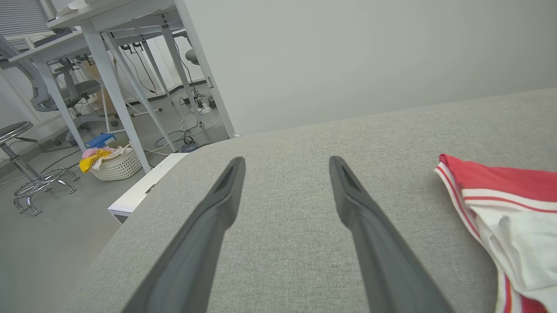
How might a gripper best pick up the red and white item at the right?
It should pinch a raised fold of the fabric gently and lift it slowly.
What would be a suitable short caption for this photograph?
Robot gripper facing a grey surface with folded fabric
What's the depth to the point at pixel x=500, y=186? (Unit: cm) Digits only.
18.7
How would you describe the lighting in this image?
Bright, even indoor lighting
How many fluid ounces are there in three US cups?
Three US cups contain 24 US fluid ounces.
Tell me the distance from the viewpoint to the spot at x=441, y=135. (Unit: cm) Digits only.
30.1
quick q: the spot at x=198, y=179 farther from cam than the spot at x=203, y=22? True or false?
False.
